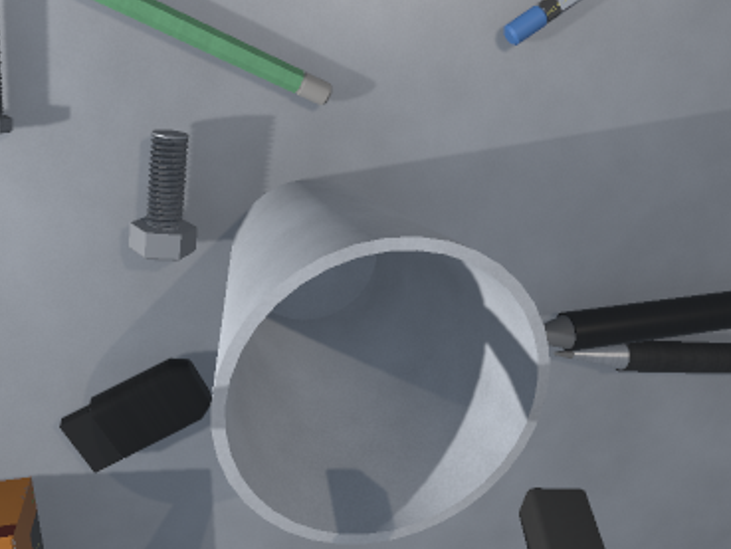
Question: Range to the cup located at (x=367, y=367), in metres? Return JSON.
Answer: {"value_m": 0.216}

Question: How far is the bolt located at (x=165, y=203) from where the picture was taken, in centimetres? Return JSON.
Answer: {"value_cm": 20.2}

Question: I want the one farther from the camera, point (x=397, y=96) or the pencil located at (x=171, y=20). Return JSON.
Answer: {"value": "point (x=397, y=96)"}

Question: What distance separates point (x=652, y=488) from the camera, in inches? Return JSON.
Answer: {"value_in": 13.2}

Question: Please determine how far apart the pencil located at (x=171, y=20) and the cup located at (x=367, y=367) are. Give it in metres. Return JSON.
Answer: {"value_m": 0.125}

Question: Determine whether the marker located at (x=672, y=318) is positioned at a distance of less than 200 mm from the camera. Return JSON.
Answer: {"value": false}

